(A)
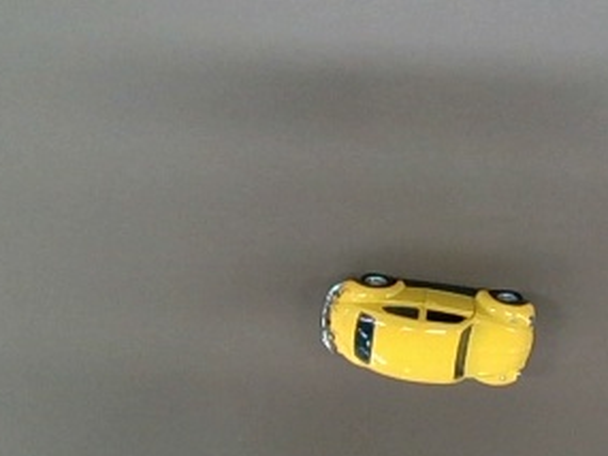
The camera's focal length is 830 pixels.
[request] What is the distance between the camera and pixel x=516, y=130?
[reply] 39.9 cm
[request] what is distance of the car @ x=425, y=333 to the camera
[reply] 40.3 cm
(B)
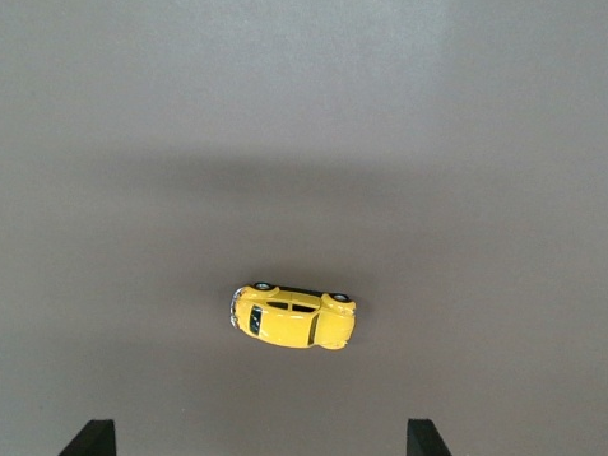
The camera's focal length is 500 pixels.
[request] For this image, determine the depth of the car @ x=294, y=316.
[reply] 41.0 cm
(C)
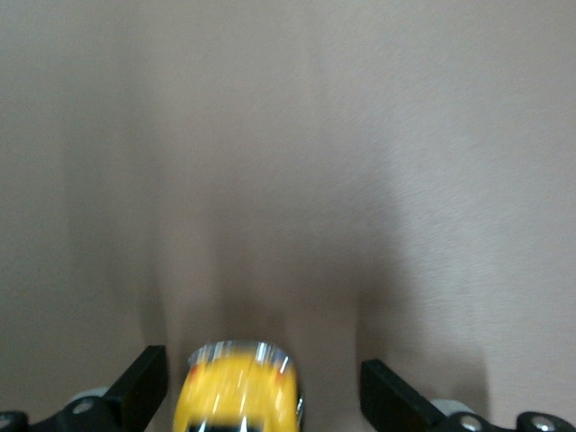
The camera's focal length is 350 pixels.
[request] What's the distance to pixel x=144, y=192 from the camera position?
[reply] 15.1 cm
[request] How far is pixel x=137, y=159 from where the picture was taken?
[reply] 15.2 cm
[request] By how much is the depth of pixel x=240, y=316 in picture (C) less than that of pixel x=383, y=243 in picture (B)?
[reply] 28.9 cm
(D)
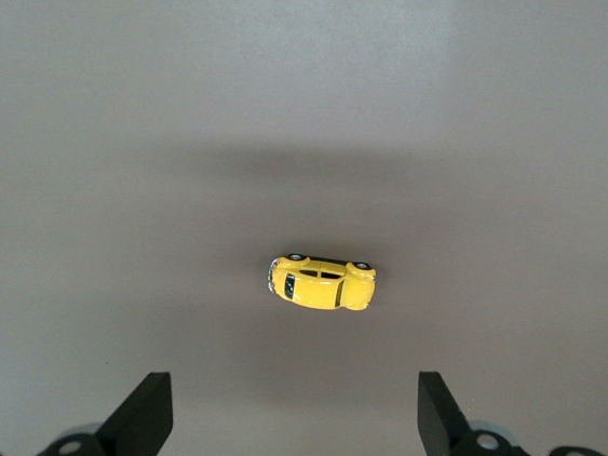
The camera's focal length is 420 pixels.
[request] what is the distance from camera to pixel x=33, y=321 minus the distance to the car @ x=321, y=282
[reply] 7.5 cm
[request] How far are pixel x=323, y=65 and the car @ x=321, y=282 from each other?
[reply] 20.3 cm
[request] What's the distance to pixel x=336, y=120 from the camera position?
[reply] 39.2 cm
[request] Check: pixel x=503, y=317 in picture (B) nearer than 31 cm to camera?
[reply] nope
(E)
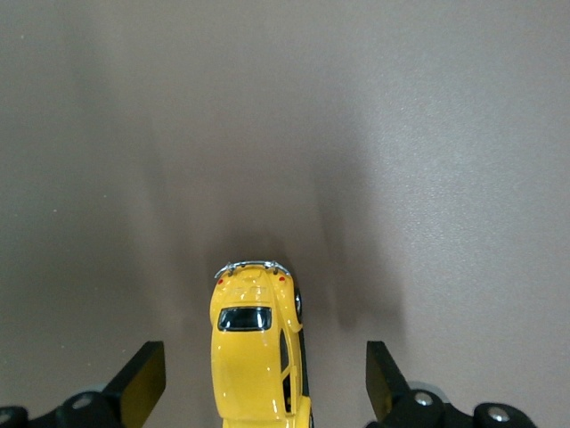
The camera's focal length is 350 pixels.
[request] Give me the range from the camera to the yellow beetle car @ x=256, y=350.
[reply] 15.9 cm
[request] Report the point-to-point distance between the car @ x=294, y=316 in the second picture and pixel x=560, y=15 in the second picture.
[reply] 31.2 cm
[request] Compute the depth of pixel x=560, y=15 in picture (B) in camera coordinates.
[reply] 38.1 cm
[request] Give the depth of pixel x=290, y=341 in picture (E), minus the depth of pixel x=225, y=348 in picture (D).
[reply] -31.1 cm
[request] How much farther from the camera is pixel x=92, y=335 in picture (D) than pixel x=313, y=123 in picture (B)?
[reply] 8.1 cm
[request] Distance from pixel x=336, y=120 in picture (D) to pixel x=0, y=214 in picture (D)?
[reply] 35.7 cm
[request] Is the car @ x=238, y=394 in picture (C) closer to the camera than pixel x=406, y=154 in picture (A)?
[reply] yep
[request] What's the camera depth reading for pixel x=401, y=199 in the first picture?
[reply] 42.0 cm
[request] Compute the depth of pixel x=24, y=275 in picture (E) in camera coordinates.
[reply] 21.9 cm
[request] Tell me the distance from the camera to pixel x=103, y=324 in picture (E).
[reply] 21.3 cm
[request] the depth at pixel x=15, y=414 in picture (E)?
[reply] 9.8 cm
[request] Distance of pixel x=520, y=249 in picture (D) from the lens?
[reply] 42.3 cm
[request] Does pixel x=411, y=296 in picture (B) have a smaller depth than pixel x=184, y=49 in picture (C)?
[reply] nope
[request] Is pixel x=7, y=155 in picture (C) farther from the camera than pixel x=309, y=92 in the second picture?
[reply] nope
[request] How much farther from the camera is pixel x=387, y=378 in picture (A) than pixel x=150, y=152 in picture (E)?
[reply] 26.0 cm
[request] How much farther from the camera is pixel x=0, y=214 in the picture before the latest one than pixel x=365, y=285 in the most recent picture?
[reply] 25.9 cm
